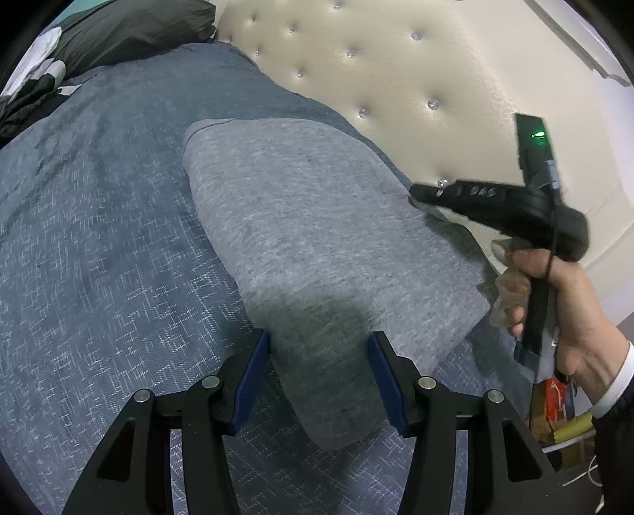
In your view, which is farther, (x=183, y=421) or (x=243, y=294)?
(x=243, y=294)

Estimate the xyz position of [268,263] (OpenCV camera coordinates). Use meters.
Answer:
(-0.028, -0.004, 0.136)

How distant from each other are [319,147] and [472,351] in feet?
0.895

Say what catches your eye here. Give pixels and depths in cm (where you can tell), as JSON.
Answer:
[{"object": "cream tufted headboard", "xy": [396, 79], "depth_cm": 30.3}, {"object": "folded grey garment", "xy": [312, 237], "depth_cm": 15.6}, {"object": "blue woven bedspread", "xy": [99, 237]}, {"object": "dark pillow", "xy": [131, 31]}]

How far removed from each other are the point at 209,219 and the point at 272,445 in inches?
6.34

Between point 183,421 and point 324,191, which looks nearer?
point 183,421

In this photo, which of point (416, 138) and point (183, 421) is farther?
point (416, 138)

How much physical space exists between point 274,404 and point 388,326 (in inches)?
3.54

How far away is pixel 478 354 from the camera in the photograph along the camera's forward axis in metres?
0.218

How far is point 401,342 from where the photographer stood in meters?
0.123

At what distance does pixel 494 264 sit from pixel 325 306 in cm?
37.7

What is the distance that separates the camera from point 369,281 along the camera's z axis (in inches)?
5.63

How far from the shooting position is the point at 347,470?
0.130 m

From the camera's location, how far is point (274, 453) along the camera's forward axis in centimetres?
12.3

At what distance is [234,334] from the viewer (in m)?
0.158

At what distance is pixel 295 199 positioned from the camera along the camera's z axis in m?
0.178

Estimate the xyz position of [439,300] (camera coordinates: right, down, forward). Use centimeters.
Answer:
(8.2, 2.0, 15.1)

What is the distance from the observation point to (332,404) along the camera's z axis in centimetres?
10.5
